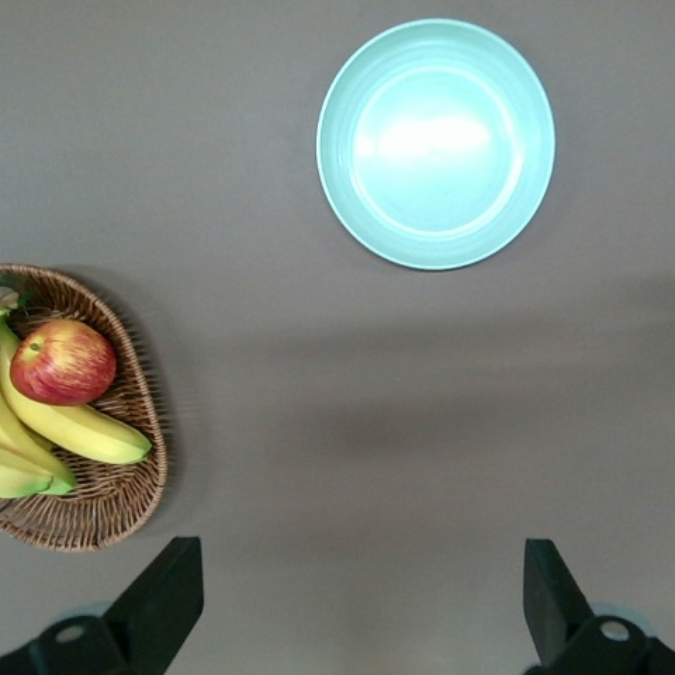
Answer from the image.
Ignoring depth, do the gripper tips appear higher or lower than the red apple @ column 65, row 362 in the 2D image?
In the 2D image, the gripper tips appear lower than the red apple @ column 65, row 362.
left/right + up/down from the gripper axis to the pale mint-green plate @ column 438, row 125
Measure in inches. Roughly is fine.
The alignment correction needed for the pale mint-green plate @ column 438, row 125 in the gripper's own frame is 2 in right and 9 in up.
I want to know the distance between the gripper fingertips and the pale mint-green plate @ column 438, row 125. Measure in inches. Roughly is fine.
About 15 in from the pale mint-green plate @ column 438, row 125.
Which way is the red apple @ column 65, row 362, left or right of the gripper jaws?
Hmm, left.
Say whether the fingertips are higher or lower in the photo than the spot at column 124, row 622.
In the photo, the fingertips appear higher than the spot at column 124, row 622.
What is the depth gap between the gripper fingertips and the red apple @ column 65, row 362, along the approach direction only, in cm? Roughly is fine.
Something like 28 cm.
